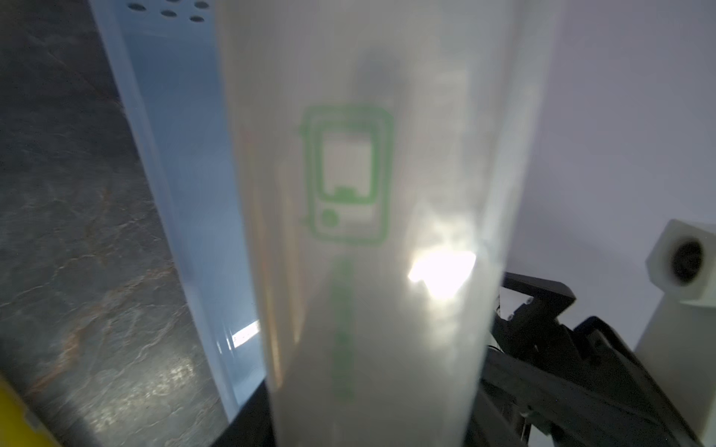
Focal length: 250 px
Can you tell how far pixel (112, 60) is from the camera? 15.3 cm
Distance of pixel (122, 138) from the lens? 15.9 cm
distance from camera to pixel (114, 216)? 15.9 cm
Need depth of pixel (165, 99) from the camera. 17.1 cm
What distance is pixel (194, 200) from the camera at? 18.7 cm
Need depth of pixel (172, 157) from the camera. 17.6 cm
i need the depth for pixel (177, 181) 17.9 cm
